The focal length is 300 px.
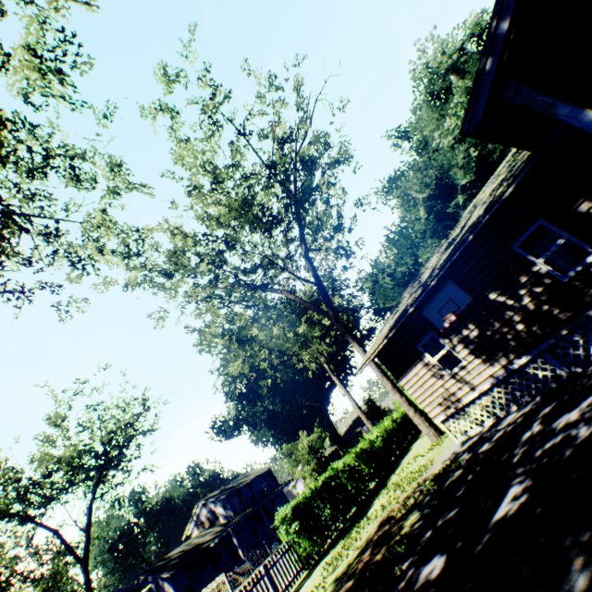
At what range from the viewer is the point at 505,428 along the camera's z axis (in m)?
8.91

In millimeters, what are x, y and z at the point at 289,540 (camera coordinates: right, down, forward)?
(-253, 10313, 12477)

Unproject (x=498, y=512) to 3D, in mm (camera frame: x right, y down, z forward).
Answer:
(3590, 3853, 5258)

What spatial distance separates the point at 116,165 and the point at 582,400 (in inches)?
714

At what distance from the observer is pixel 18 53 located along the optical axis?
1017 centimetres

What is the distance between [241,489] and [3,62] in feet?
164

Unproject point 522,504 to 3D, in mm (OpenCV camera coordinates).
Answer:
(3770, 3477, 4934)

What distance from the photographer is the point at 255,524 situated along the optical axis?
50281 millimetres

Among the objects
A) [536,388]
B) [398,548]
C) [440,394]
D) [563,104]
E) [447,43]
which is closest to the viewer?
[563,104]

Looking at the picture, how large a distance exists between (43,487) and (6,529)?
7561 millimetres

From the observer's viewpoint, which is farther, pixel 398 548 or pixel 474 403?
pixel 474 403

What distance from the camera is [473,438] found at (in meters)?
10.6

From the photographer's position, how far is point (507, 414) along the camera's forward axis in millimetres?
10008

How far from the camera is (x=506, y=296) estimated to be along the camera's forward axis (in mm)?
9297

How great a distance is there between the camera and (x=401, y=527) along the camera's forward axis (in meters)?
8.22

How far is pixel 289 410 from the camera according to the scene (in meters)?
42.8

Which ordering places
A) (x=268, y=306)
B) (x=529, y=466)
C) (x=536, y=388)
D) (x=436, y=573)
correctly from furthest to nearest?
(x=268, y=306) → (x=536, y=388) → (x=529, y=466) → (x=436, y=573)

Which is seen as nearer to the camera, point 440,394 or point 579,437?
point 579,437

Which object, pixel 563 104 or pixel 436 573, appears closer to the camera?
pixel 563 104

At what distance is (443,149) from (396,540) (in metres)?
30.5

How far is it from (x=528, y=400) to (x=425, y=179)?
81.6ft

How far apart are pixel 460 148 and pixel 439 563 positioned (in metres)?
30.0

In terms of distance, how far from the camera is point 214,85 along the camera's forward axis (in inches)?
580
